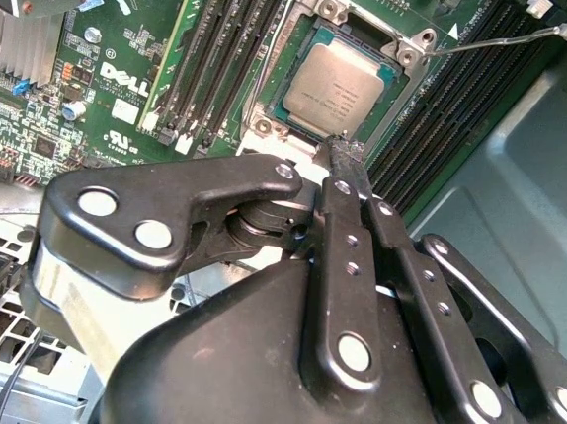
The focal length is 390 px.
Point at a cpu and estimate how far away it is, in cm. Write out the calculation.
Pixel: (334, 89)
Endpoints: (310, 128), (358, 52)
Size in the image = √((358 - 310)² + (128 - 52)²) = 90 px
Physical size ≈ 4.7 cm
Distance from the camera = focal length × physical size / size in the image = 390 × 4.7 / 90 = 20.4 cm
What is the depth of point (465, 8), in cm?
18.9
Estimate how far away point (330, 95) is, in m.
0.20
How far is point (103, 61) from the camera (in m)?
0.20
